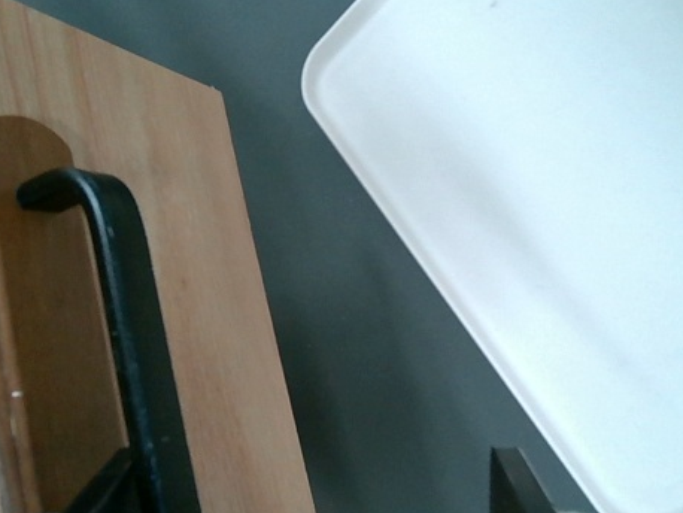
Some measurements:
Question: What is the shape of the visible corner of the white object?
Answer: Rounded

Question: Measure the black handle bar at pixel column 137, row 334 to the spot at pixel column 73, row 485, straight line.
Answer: approx. 4.7 cm

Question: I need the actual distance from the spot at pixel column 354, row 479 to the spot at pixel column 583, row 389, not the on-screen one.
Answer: approx. 17.4 cm

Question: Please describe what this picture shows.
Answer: The picture shows a light wooden panel with a black bar handle on the left and a white, tray-like object with a raised rim on the right, both against a dark grey surface, with a dark gripper part at the bottom edge.

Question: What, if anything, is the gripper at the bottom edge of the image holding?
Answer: Nothing visible

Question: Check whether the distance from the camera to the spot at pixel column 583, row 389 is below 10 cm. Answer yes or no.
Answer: no

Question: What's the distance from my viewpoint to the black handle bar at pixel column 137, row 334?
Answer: approx. 13.4 cm

